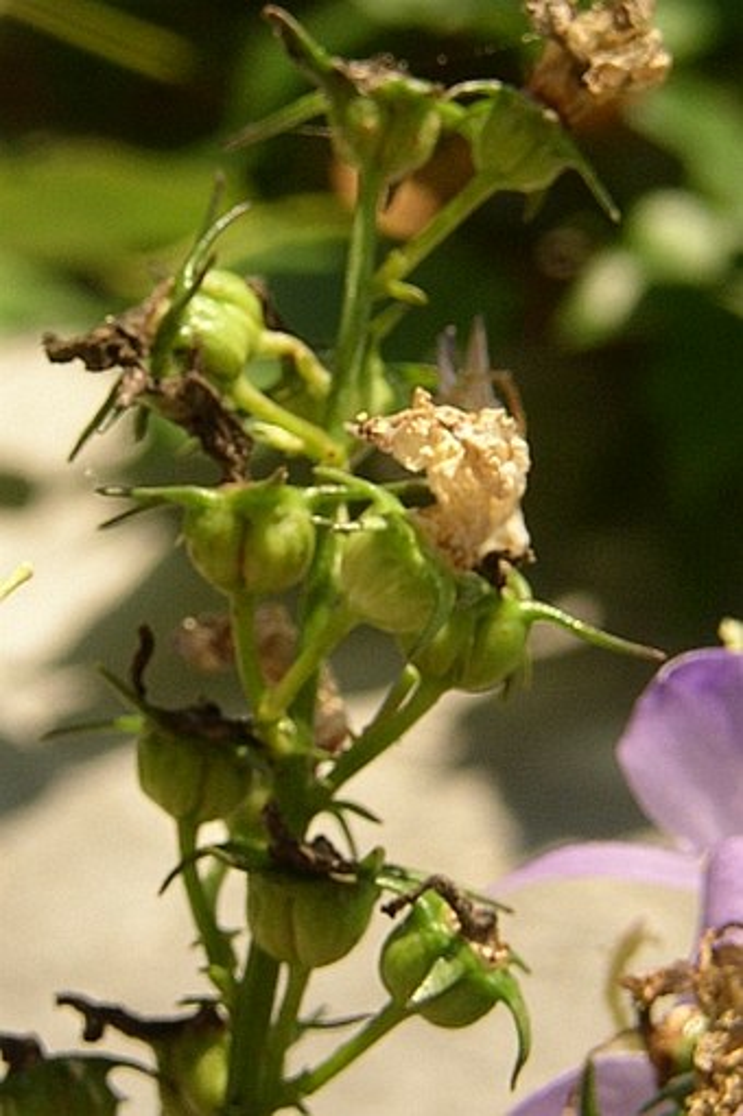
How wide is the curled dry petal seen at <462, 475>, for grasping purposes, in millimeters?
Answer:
8 mm.
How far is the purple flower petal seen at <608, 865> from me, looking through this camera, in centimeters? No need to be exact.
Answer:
27 cm.
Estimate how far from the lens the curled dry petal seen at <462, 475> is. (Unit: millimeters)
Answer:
246 mm.
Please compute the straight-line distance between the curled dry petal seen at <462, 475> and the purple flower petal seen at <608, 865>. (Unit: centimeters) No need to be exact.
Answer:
4 cm.
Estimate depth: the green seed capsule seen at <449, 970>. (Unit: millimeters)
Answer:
245 mm.
